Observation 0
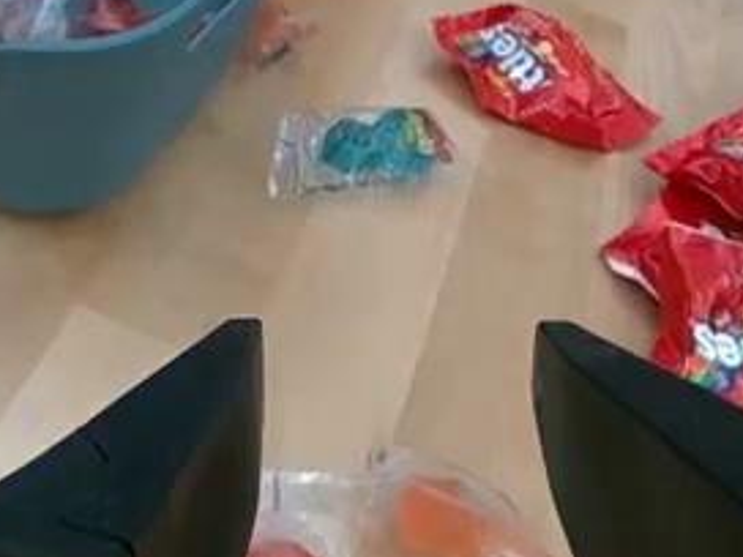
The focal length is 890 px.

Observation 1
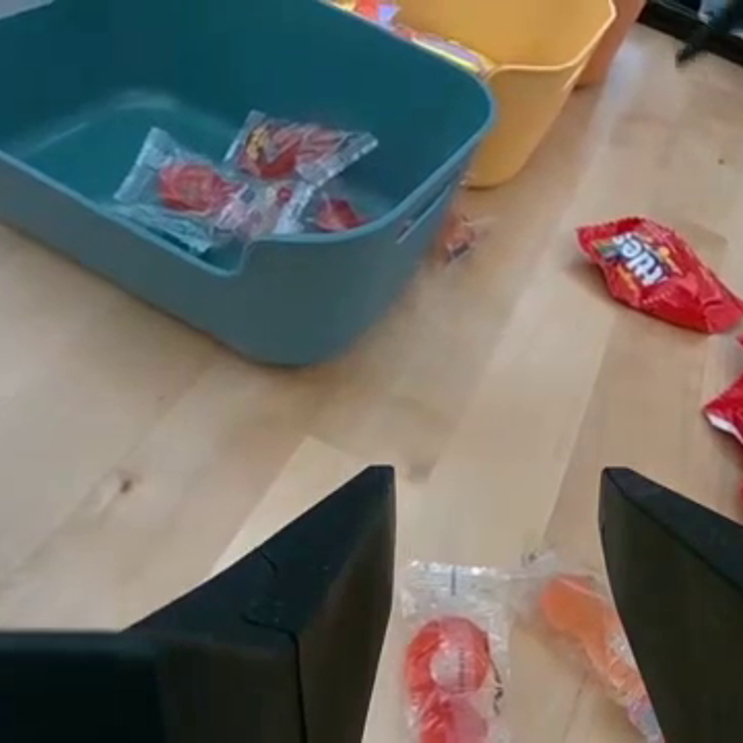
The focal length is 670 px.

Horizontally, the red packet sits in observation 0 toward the right.
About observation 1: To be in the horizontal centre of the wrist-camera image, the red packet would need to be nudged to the left.
